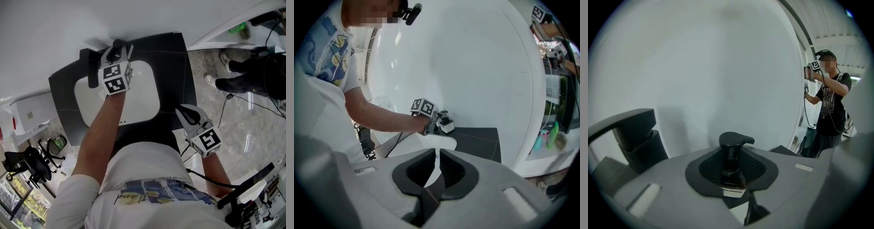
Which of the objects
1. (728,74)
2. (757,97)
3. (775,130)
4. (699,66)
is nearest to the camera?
(699,66)

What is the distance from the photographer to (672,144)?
9.2cm

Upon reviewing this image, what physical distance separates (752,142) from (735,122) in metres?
0.052

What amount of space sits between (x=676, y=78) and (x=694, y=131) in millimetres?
90

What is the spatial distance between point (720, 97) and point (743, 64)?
0.084 m

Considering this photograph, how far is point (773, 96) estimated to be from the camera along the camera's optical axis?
0.177 metres

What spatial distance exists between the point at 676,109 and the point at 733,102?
0.323 feet

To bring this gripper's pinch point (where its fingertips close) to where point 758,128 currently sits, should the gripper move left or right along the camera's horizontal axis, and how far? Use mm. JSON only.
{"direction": "right", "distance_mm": 65}

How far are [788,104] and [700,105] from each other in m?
0.325

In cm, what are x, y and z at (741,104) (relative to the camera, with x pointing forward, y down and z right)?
(13.5, -1.9, 2.0)

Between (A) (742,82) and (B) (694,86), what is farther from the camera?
(A) (742,82)

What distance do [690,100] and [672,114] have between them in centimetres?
3.7

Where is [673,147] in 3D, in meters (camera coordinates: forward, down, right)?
(0.093, 0.063, -0.108)

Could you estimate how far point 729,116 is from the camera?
12.9 centimetres

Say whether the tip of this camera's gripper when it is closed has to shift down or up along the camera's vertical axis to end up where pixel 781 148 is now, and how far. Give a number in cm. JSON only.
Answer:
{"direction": "down", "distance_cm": 9.8}

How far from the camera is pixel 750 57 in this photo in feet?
0.393

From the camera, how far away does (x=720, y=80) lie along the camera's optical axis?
107mm

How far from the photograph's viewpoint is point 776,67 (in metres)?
0.162

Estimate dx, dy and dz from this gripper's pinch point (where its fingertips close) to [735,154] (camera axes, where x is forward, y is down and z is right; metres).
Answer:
(-0.016, 0.010, -0.003)

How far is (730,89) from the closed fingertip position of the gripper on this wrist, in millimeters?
99

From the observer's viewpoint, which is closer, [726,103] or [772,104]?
[726,103]

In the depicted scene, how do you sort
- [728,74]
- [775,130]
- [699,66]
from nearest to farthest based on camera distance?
1. [699,66]
2. [728,74]
3. [775,130]

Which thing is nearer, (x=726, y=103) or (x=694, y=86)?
(x=694, y=86)

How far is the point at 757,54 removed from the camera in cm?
12.5

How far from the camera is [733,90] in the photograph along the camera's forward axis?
0.121 m

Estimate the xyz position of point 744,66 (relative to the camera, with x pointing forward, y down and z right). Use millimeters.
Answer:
(119, -95, 25)

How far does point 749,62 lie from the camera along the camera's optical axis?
0.122 meters
